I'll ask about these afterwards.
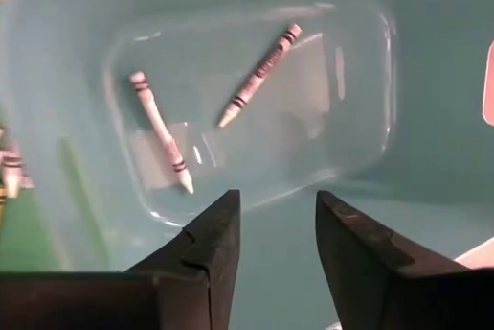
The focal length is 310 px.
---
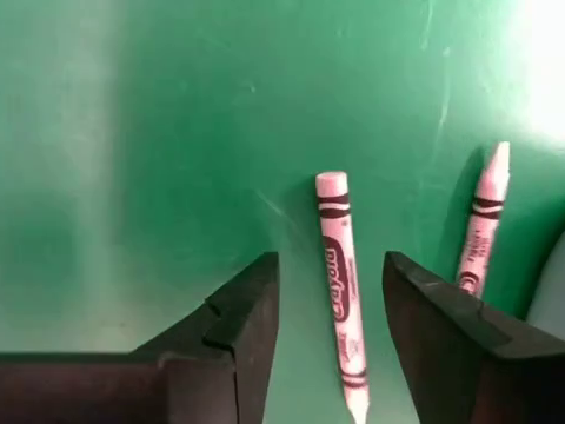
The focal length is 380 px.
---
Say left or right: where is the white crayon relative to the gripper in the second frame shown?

right

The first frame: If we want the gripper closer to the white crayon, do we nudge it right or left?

left

